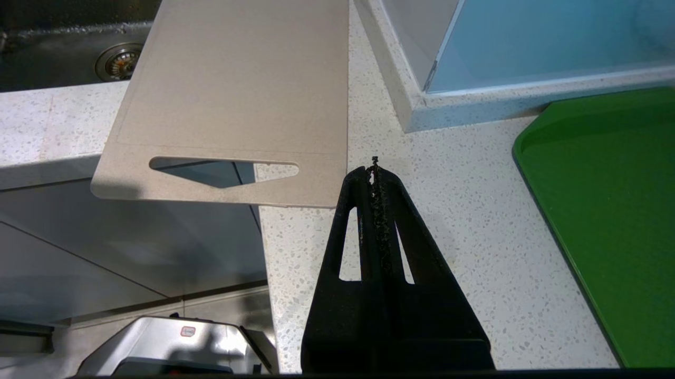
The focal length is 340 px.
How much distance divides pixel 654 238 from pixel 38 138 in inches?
26.72

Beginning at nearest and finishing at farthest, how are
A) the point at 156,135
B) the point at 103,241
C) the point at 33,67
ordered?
the point at 156,135
the point at 103,241
the point at 33,67

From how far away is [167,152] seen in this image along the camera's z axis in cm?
35.9

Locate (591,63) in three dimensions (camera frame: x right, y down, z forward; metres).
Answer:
(0.301, -0.151, 0.397)

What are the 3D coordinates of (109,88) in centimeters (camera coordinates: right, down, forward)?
(-26.6, -11.9, 39.1)

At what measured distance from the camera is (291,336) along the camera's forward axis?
0.950ft

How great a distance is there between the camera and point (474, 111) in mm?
405

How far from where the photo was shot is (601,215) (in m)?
0.382

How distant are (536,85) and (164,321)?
0.850 m

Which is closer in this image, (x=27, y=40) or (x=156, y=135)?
(x=156, y=135)

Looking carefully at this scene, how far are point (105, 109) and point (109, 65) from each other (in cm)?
39.2

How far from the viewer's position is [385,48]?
1.356 ft

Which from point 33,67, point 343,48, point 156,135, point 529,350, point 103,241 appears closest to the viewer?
point 529,350

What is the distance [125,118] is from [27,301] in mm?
666

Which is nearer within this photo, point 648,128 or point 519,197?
point 519,197

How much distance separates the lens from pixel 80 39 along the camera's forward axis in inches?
27.46

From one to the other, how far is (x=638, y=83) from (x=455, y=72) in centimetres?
27.5

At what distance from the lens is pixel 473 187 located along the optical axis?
0.388 m

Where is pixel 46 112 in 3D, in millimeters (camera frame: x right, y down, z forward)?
(-322, -86, 370)

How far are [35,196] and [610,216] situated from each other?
2.216 feet

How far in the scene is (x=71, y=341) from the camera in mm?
1006

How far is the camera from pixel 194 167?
1.195 feet

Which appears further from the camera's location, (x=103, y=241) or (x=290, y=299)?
(x=103, y=241)
